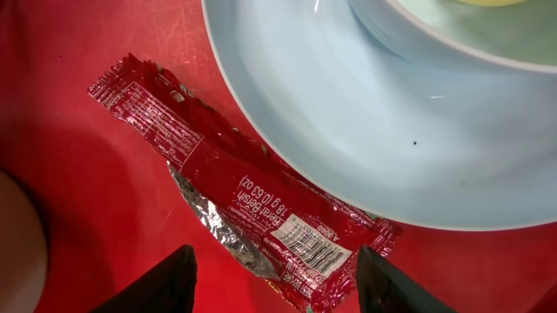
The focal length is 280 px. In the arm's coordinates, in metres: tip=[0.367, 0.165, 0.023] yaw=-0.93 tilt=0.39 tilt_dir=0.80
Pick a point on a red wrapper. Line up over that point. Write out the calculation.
Red wrapper: pixel (306, 229)
Where the gripper would land: (278, 240)
Gap right in the image: about 0.011 m
Gap up in the image: about 0.004 m
Image right, in the arm's axes = (cos(yaw), sin(yaw)) = (cos(-0.93), sin(-0.93)) = (0.598, -0.802)
Image up, in the arm's axes = (-sin(yaw), cos(yaw)) = (0.802, 0.598)
Move = gap right * image right + gap up * image up = 0.011 * (0.598, -0.802) + 0.004 * (0.802, 0.598) = (0.010, -0.006) m
Target = tip + move = (0.367, 0.165) + (0.010, -0.006) = (0.377, 0.159) m
Distance to move = sqrt(0.010^2 + (-0.006)^2) = 0.012 m
Already lined up (within 0.02 m)? 0.012 < 0.02, so yes
